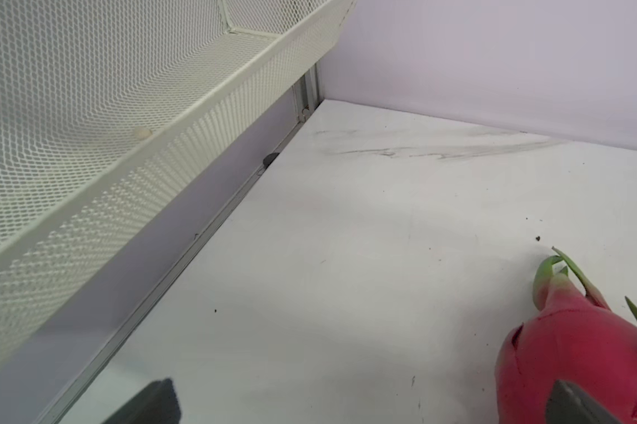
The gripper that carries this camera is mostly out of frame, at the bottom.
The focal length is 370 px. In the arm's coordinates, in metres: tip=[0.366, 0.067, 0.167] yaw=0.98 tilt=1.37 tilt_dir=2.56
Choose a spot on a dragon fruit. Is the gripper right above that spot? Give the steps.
Dragon fruit: pixel (576, 343)
Going straight down, the gripper lands: below the image
Offset right in the image ~ 0.096 m
Offset up in the image ~ 0.053 m
Image right, in the arm's axes = (cos(yaw), sin(yaw)) = (cos(0.98), sin(0.98)) = (0.557, 0.830)
Image up, in the arm's axes = (-sin(yaw), cos(yaw)) = (-0.830, 0.557)
Move = offset right * image right + offset up * image up = 0.096 * (0.557, 0.830) + 0.053 * (-0.830, 0.557) = (0.009, 0.109) m
Target = tip + move = (0.366, 0.067) + (0.009, 0.109) = (0.375, 0.176) m
Distance to move = sqrt(0.009**2 + 0.109**2) = 0.109 m
Lined up (within 0.02 m)? 0.109 >= 0.02, so no
